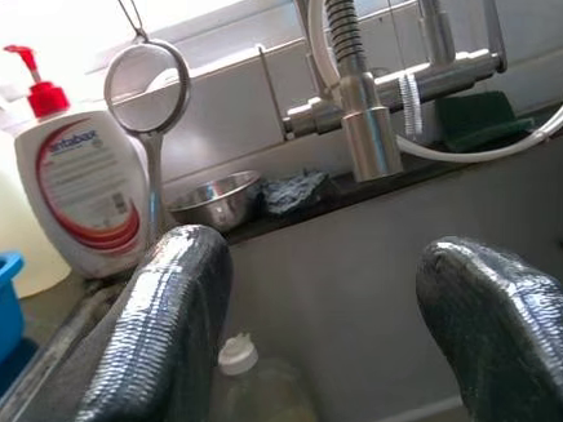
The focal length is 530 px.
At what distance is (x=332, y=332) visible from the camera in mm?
454

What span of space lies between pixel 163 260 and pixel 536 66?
468 mm

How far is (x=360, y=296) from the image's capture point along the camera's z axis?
1.463 ft

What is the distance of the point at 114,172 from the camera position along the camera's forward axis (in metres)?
0.418

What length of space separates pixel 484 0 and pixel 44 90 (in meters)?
0.355

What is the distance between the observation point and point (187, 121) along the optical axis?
0.464m

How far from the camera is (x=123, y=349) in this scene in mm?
60

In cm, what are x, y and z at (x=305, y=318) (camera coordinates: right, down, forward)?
(2.1, 9.3, 44.9)

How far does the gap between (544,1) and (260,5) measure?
0.260m

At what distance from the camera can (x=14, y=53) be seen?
41.8 cm

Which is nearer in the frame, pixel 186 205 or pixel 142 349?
pixel 142 349

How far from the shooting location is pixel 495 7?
0.404 metres

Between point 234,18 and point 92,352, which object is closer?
point 92,352

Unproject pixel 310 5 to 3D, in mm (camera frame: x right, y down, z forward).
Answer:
(22, -157, 393)

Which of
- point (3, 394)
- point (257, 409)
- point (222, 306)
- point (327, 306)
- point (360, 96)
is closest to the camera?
point (222, 306)

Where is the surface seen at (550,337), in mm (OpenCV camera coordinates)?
(33, 15, 61)

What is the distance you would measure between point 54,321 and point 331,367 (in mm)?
235

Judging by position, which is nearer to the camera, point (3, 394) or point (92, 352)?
point (92, 352)

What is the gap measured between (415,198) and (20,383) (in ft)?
1.016

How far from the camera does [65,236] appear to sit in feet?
1.373

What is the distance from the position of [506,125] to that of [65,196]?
0.359 metres

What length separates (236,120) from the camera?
464 mm

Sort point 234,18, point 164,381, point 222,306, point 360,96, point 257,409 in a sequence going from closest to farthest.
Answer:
point 164,381
point 222,306
point 360,96
point 257,409
point 234,18
